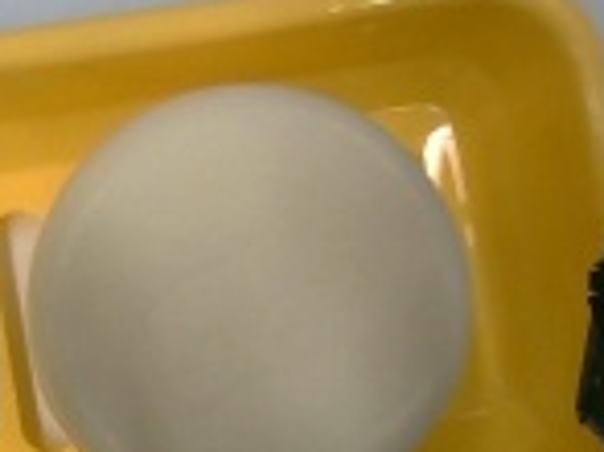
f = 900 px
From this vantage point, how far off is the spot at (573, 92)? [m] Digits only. 0.151
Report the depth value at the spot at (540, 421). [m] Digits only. 0.162
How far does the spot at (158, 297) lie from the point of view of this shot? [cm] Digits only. 12.3
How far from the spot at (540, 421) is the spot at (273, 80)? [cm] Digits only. 7.6
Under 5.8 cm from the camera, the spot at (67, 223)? No.
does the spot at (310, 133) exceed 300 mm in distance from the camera No.
